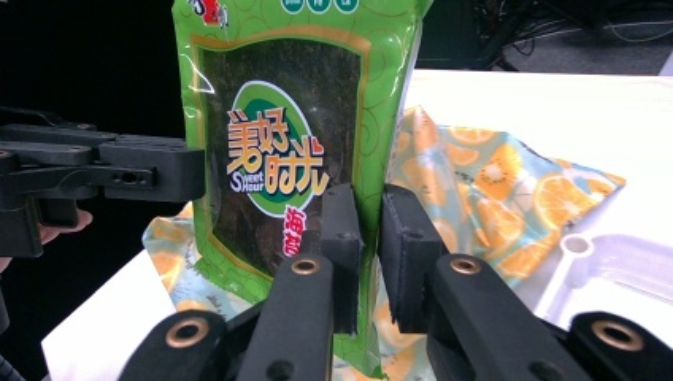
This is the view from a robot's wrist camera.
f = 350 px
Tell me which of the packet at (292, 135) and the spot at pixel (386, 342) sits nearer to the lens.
packet at (292, 135)
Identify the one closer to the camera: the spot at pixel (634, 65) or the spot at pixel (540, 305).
spot at pixel (540, 305)
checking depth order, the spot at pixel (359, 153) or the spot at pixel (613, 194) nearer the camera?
spot at pixel (359, 153)
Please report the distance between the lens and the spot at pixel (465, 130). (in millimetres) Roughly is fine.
297
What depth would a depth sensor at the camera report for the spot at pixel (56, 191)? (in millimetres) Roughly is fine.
133
